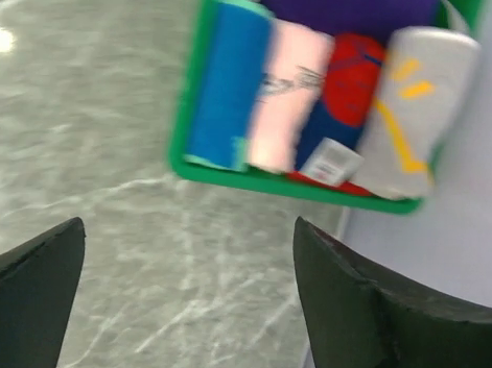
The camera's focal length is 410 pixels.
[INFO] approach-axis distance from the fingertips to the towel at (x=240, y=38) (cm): 20.0
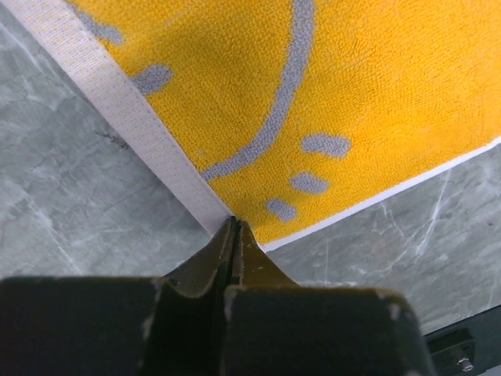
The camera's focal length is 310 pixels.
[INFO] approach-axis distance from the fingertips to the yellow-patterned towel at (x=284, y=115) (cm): 1.9
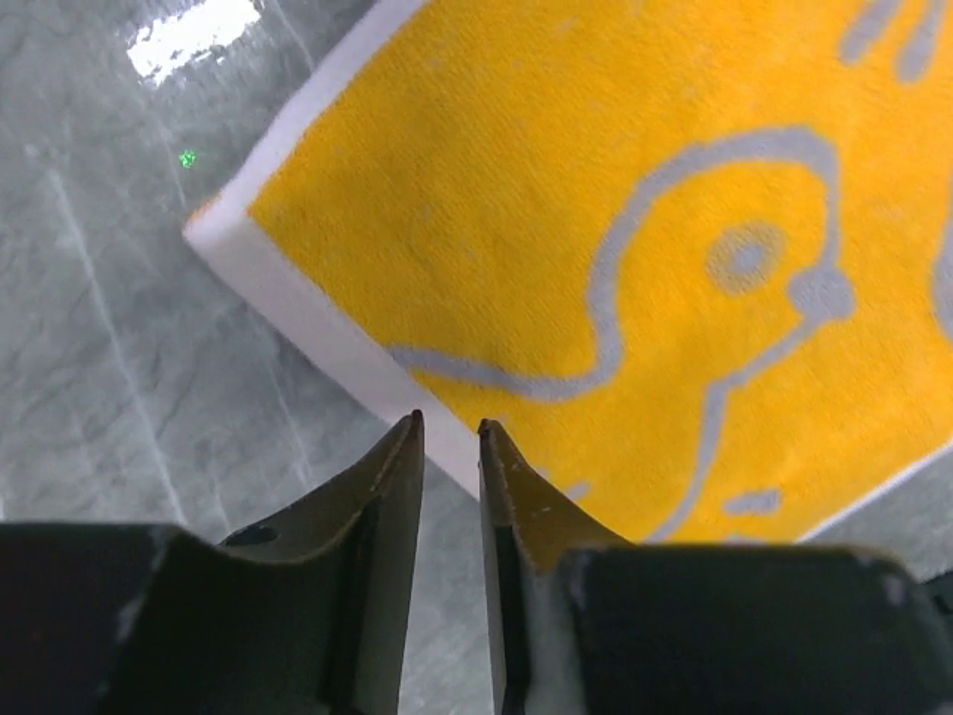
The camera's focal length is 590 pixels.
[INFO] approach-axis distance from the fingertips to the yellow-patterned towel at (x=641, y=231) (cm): 4.6
